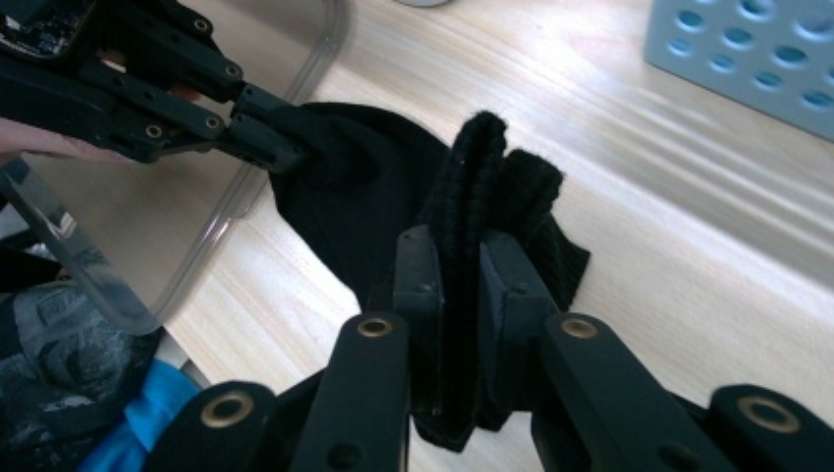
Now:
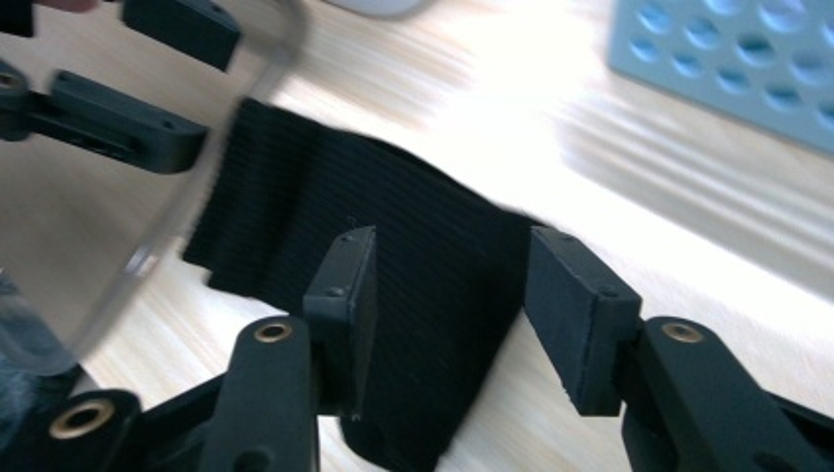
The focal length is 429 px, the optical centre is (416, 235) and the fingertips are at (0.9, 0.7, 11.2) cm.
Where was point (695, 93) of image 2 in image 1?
[731, 90]
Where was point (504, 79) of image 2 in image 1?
[539, 71]
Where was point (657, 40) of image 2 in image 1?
[694, 40]
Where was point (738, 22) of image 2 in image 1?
[773, 31]
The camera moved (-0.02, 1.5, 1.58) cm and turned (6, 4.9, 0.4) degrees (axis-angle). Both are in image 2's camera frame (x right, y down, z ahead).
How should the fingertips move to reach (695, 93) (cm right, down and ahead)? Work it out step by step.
In image 1: (731, 90)
Lens distortion: small
Without the rotation = (731, 90) rotated by (-6, -4.9, -0.4) degrees = (669, 143)
Disparity in y = 143 - 93 = 50 px
Pixels from centre = 143 - 235 = -92 px
Depth = (focal length * move down - pixels from centre * move ahead) / disparity = (429 * 1.5 - (-92) * 1.58) / 50 = (643.5 - (-145.36)) / 50 = 788.86 / 50 = 15.8 cm
Right of the camera = (x - centre x) * depth / focal length = (695 - 416) * 15.8 / 429 = 10.3 cm
Down from the camera = (y - centre y) * depth / focal length = (93 - 235) * 15.8 / 429 = -5.2 cm
Offset = (right, down, depth) - fingertips = (10.3, -5.2, 15.8) - (0.9, 0.7, 11.2) = (9.4, -5.9, 4.6) cm
Is that point where the fingertips would close? no
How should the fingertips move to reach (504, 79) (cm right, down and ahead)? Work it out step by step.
In image 1: (539, 71)
Lens distortion: small
Without the rotation = (539, 71) rotated by (-6, -4.9, -0.4) degrees = (496, 123)
Disparity in y = 123 - 79 = 44 px
Pixels from centre = 123 - 235 = -112 px
Depth = (focal length * move down - pixels from centre * move ahead) / disparity = (429 * 1.5 - (-112) * 1.58) / 44 = (643.5 - (-176.96)) / 44 = 820.46 / 44 = 18.6 cm
Right of the camera = (x - centre x) * depth / focal length = (504 - 416) * 18.6 / 429 = 3.8 cm
Down from the camera = (y - centre y) * depth / focal length = (79 - 235) * 18.6 / 429 = -6.8 cm
Offset = (right, down, depth) - fingertips = (3.8, -6.8, 18.6) - (0.9, 0.7, 11.2) = (2.9, -7.5, 7.4) cm
Is that point where the fingertips would close? no
